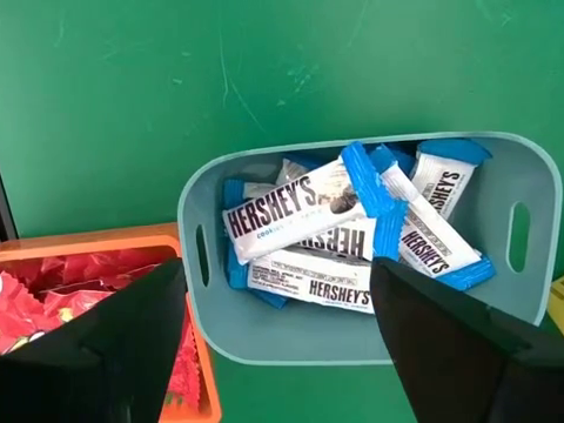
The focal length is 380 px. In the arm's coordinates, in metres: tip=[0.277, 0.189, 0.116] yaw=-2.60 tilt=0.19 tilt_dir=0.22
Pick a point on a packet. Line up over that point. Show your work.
Packet: at (337, 194)
Spot straight below the gripper: (298, 201)
Error right in the image: about 0.017 m
Error up in the image: about 0.006 m
Image right, in the arm's axes = (cos(yaw), sin(yaw)) = (cos(-2.60), sin(-2.60)) = (-0.857, -0.516)
Image up, in the arm's axes = (-sin(yaw), cos(yaw)) = (0.516, -0.857)
Move = error right * image right + error up * image up = 0.017 * (-0.857, -0.516) + 0.006 * (0.516, -0.857) = (-0.011, -0.014) m
New position = tip + move = (0.277, 0.189) + (-0.011, -0.014) = (0.266, 0.175) m
Distance to move = sqrt((-0.011)^2 + (-0.014)^2) = 0.018 m
Lined up already (within 0.02 m)? 0.018 < 0.02, so yes
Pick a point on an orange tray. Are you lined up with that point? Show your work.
Orange tray: at (158, 235)
Spot straight below the gripper: (298, 201)
Error right in the image: about -0.062 m
Error up in the image: about -0.013 m
Image right, in the arm's axes = (cos(yaw), sin(yaw)) = (cos(-2.60), sin(-2.60)) = (-0.857, -0.516)
Image up, in the arm's axes = (-sin(yaw), cos(yaw)) = (0.516, -0.857)
Move = error right * image right + error up * image up = -0.062 * (-0.857, -0.516) + (-0.013) * (0.516, -0.857) = (0.046, 0.043) m
New position = tip + move = (0.277, 0.189) + (0.046, 0.043) = (0.323, 0.232) m
Distance to move = sqrt(0.046^2 + 0.043^2) = 0.063 m
Lined up (within 0.02 m)? 0.063 >= 0.02, so no
